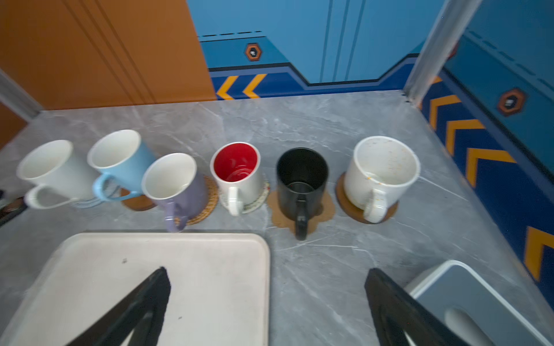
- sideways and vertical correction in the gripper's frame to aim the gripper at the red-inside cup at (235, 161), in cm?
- left: 6.4 cm and down: 7.4 cm
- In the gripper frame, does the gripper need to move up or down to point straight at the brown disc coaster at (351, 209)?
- down
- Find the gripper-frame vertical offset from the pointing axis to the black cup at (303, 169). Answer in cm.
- down: 7.7 cm
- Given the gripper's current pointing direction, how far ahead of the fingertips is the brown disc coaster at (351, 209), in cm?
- 21.6 cm
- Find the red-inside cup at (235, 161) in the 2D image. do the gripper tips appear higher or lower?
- lower
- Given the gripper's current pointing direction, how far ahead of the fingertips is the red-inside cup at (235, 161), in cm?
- 28.3 cm
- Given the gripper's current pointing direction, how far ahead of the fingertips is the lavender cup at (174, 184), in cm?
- 26.3 cm
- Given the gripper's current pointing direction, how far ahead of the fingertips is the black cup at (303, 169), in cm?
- 25.5 cm
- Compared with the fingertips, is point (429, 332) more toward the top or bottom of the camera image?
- bottom
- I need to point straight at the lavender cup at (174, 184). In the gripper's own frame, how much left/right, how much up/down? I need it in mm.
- left: 183 mm and down: 110 mm
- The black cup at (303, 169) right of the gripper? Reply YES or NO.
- YES
